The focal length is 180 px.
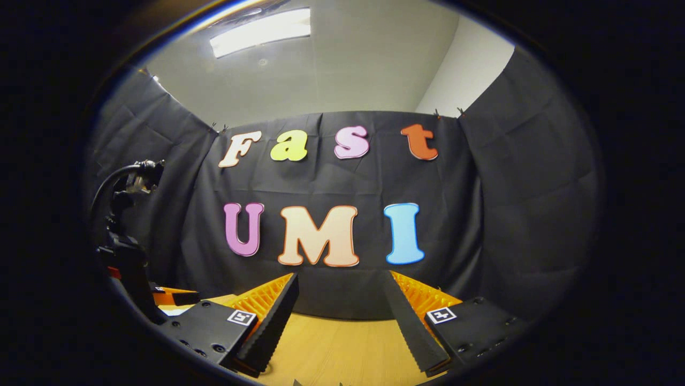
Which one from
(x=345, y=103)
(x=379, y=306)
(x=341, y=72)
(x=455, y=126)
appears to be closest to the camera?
(x=379, y=306)

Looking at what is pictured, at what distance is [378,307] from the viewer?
601mm

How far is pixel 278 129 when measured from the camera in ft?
3.335

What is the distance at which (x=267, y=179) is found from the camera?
2.833 ft

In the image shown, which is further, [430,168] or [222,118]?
[222,118]

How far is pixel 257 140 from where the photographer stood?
0.996m

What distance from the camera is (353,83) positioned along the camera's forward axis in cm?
180.0

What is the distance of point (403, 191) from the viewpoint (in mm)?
791

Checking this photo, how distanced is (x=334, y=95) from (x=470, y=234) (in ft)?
7.963

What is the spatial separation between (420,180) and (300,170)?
0.621 m

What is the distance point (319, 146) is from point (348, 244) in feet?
2.032

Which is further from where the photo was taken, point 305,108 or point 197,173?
point 305,108

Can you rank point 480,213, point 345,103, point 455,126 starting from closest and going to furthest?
point 480,213
point 455,126
point 345,103

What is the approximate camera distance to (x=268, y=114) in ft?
7.737

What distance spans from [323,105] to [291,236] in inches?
92.10

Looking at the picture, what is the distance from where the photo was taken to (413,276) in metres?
0.636

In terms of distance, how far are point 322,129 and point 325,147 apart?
0.166 m

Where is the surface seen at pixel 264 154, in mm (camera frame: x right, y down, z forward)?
(-472, -294, 938)

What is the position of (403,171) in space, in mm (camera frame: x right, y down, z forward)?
(313, -148, 825)

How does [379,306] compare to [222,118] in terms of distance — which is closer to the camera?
[379,306]

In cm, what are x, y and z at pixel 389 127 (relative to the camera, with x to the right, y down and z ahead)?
(28.6, -47.5, 92.9)

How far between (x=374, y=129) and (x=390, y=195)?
18.47 inches

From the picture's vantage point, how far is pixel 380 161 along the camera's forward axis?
0.854 meters
